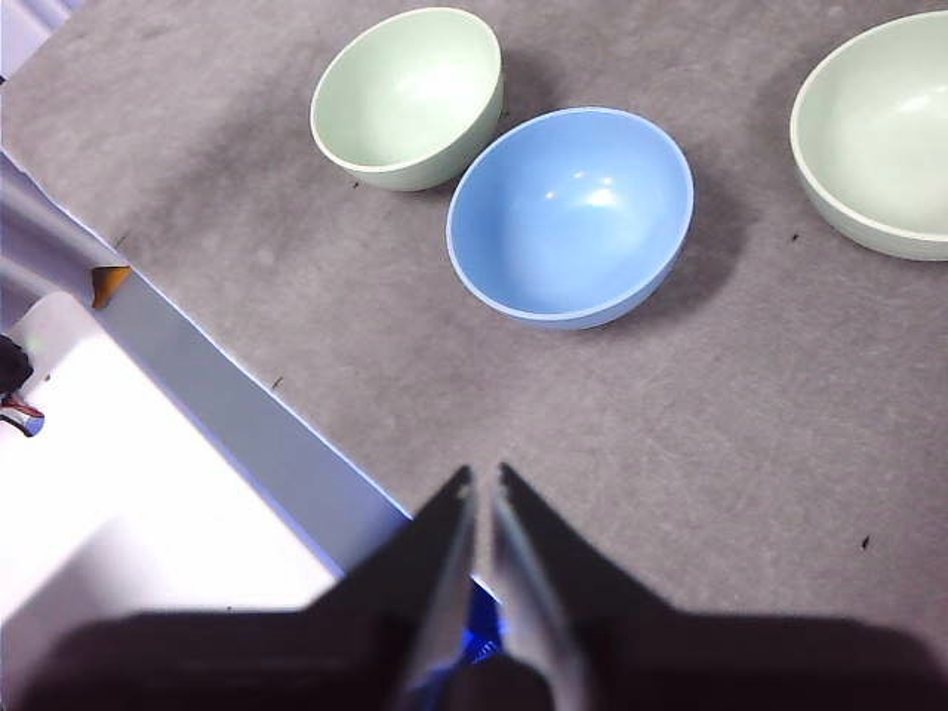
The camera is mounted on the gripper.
fingertips to the top bowl near [406, 102] along approach axis = 412 mm.
sideways alignment to the blue bowl near [571, 214] = Right: 54 mm.
the top bowl near [406, 102] left-right relation to gripper = Left.
tool tip to the blue bowl near [571, 214] along axis = 307 mm.
Vertical gripper aim correction toward the top bowl near [406, 102] (wrist cam) = Up.
